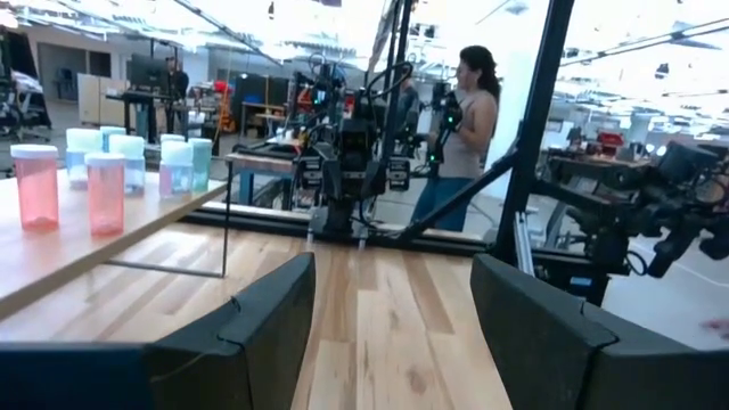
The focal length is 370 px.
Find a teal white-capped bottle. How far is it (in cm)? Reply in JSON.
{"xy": [201, 144], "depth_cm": 43.5}
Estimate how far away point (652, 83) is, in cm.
389.0
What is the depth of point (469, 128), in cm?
187.4
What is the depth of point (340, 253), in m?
0.71
